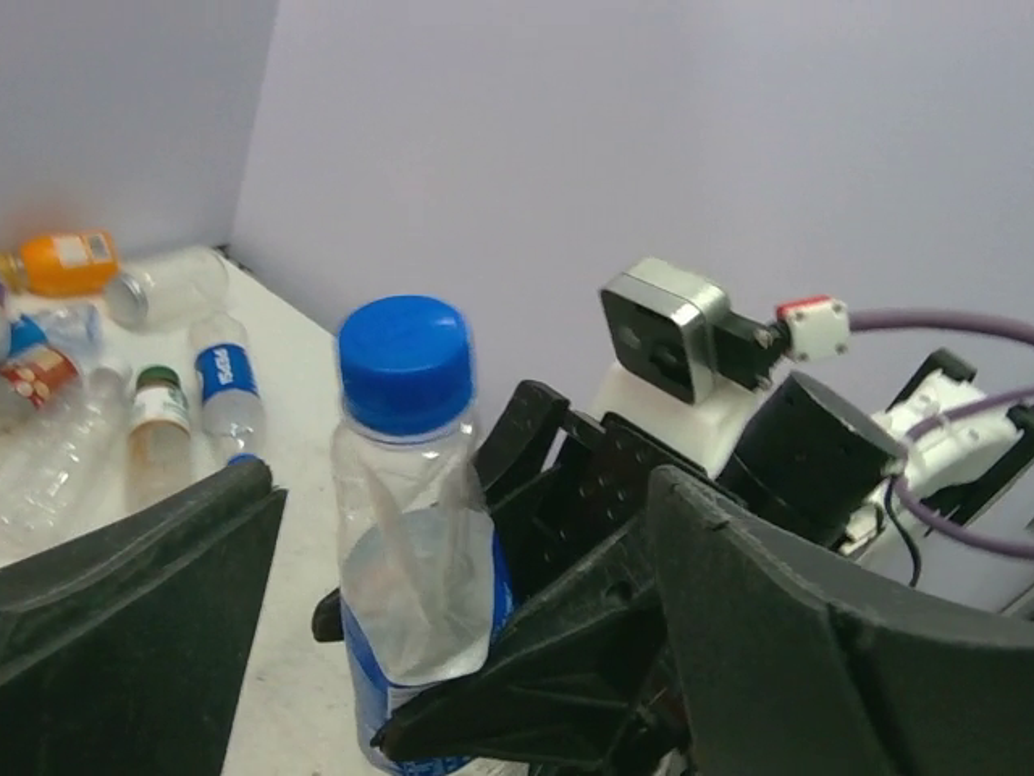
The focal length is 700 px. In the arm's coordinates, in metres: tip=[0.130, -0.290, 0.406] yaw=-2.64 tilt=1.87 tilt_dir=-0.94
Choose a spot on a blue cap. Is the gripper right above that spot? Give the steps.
Blue cap: at (403, 335)
Going straight down, the gripper lands at: (395, 603)
Error right in the picture ≈ -0.021 m
Error up in the picture ≈ 0.014 m
Picture right, in the arm's axes = (cos(yaw), sin(yaw)) = (cos(-2.64), sin(-2.64)) = (-0.877, -0.481)
Picture up, in the arm's axes = (-sin(yaw), cos(yaw)) = (0.481, -0.877)
Move = error right * picture right + error up * picture up = -0.021 * (-0.877, -0.481) + 0.014 * (0.481, -0.877) = (0.025, -0.002) m
Target = tip + move = (0.130, -0.290) + (0.025, -0.002) = (0.155, -0.292) m
Length of the move = sqrt(0.025^2 + (-0.002)^2) = 0.025 m
Lined up (within 0.02 m)? 0.025 >= 0.02, so no
